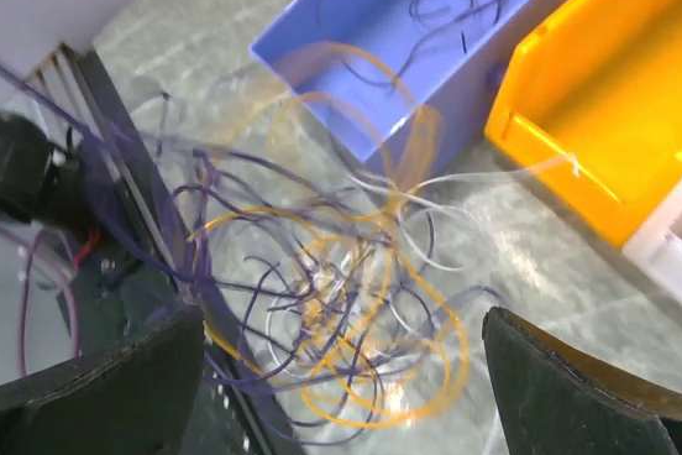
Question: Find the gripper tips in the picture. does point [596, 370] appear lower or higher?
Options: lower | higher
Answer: lower

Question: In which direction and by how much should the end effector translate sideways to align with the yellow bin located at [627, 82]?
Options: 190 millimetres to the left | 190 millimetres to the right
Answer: 190 millimetres to the right

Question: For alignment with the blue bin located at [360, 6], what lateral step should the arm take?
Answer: 2 millimetres to the right

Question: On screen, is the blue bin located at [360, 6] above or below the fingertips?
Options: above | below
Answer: above

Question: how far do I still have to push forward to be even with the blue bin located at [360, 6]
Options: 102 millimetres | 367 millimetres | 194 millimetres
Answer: 367 millimetres

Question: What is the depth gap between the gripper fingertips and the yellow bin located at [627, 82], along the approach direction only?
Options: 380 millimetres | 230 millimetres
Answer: 230 millimetres

